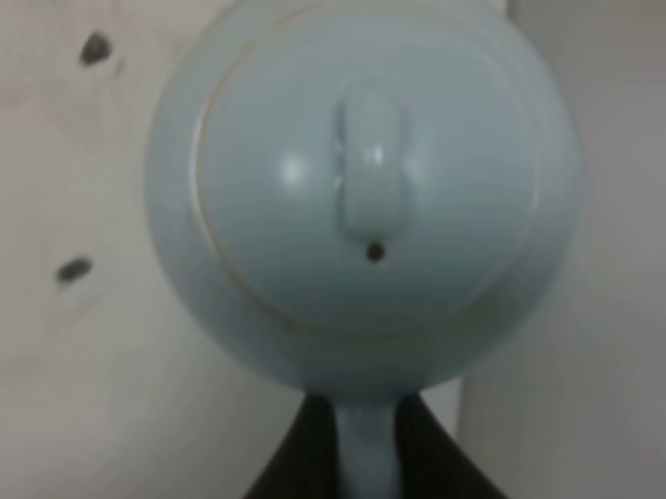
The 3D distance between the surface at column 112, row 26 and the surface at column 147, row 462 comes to 6 inches.
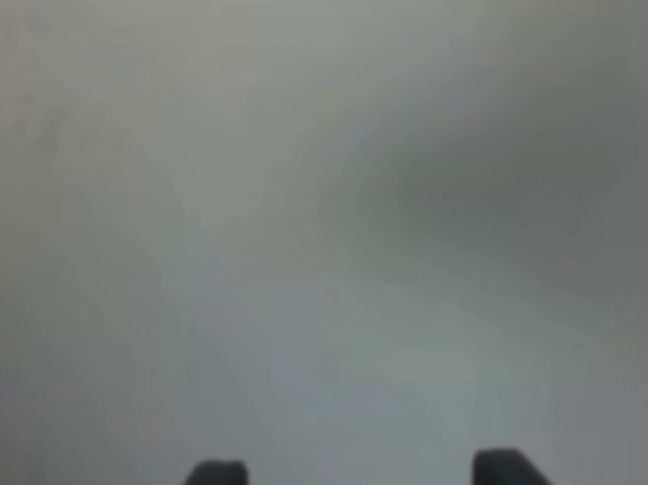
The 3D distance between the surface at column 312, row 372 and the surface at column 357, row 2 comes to 5 inches.
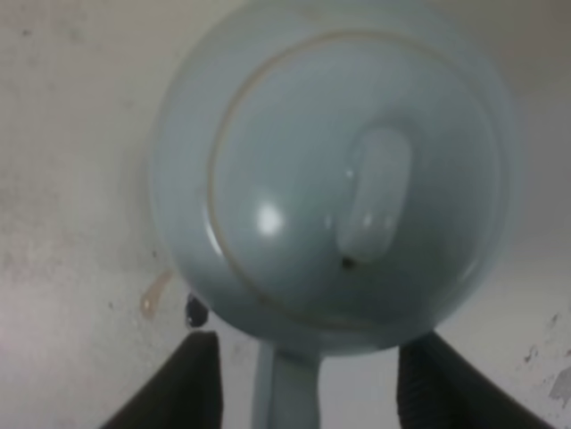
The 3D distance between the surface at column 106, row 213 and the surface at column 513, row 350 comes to 5 inches.
